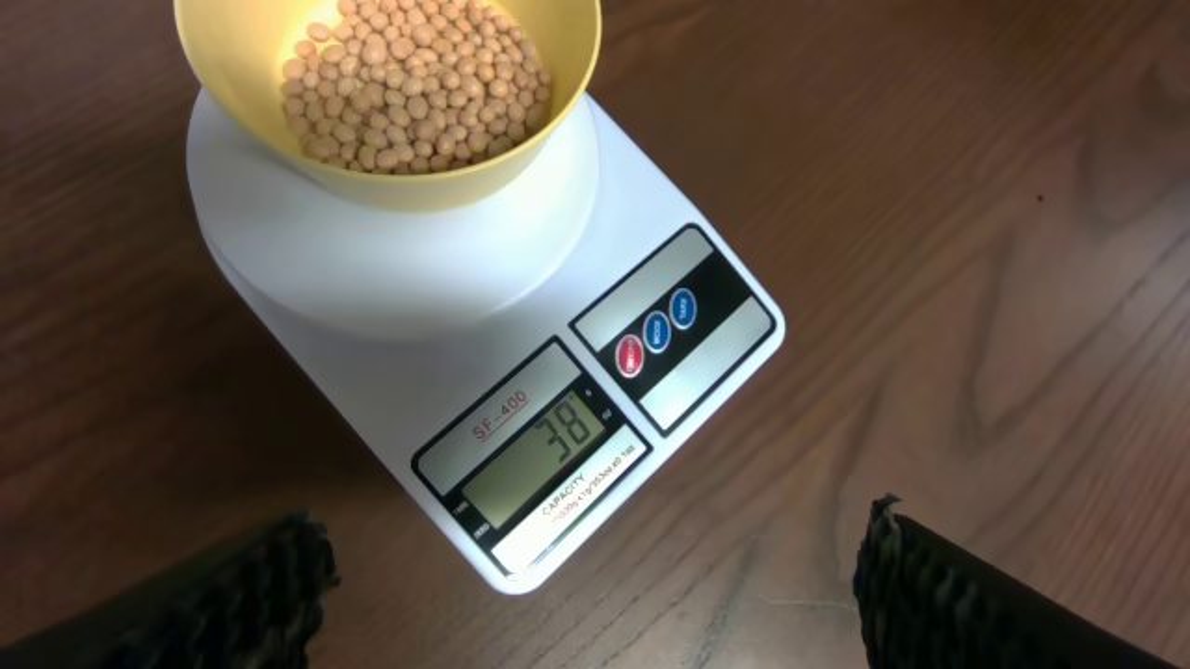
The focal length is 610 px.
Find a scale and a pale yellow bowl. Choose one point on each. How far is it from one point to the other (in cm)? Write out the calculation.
Scale: at (527, 331), depth ≈ 21.7 cm
Pale yellow bowl: at (237, 34), depth ≈ 18.1 cm
Difference in the image plane ≈ 12.3 cm
Depth difference = 21.7 - 18.1 = 3.6 cm
Distance = √(difference in the image plane² + depth difference²) = √(12.3² + 3.6²) = 12.8 cm
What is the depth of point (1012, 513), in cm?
25.3
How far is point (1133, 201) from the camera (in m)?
0.31
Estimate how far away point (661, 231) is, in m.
0.24
